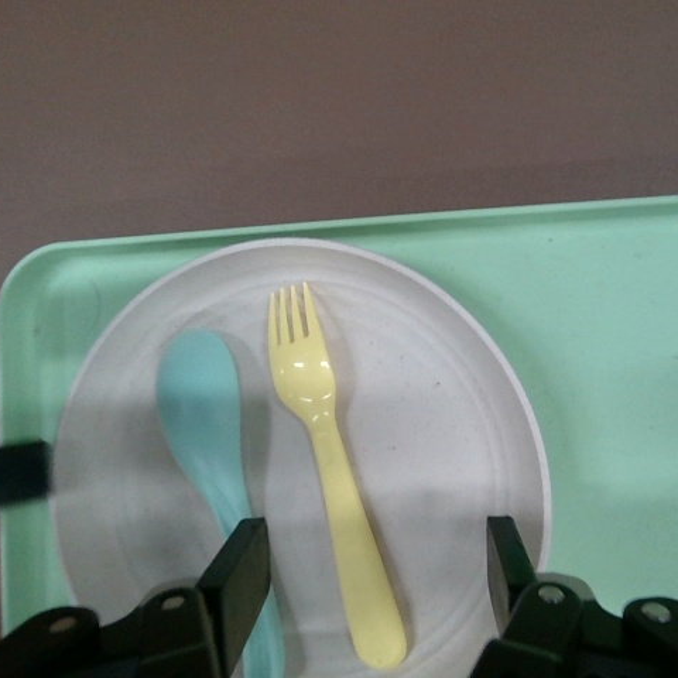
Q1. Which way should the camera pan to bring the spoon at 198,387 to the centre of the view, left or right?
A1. left

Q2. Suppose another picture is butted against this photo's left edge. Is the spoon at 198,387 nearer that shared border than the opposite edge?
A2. yes

